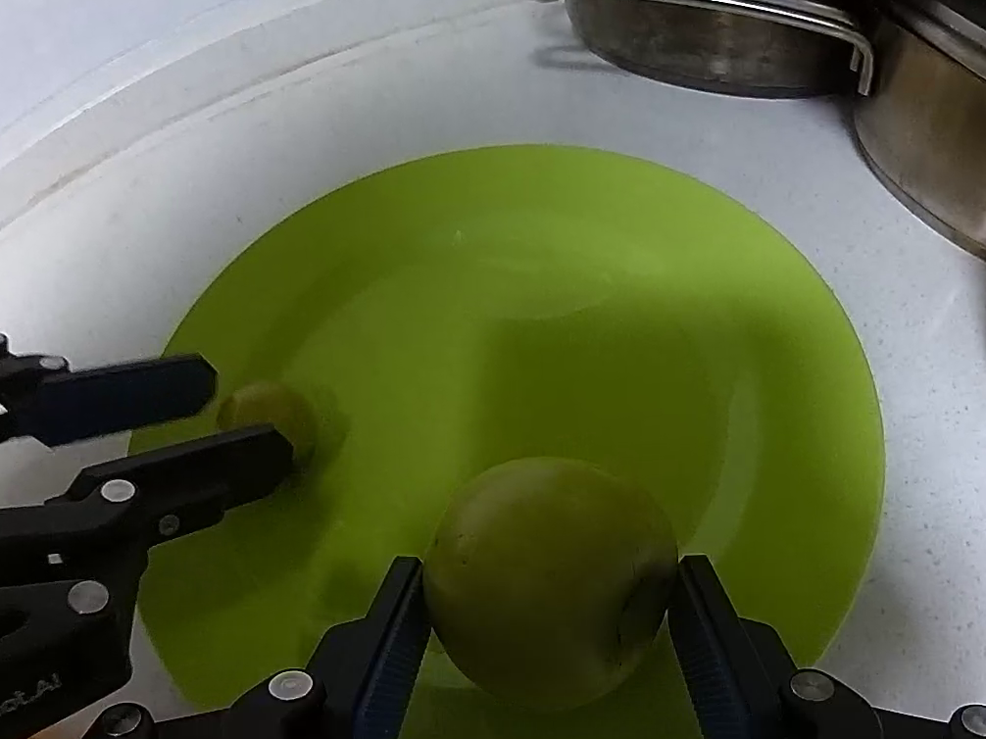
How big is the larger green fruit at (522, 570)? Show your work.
True span ≈ 4.3 cm
Opposite edges: (436, 529), (656, 635)
Apparent span = √((656 − 436)² + (635 − 529)²) = 244 px
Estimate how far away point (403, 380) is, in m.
0.18
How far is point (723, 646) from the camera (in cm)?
8.3
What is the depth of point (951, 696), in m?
0.12
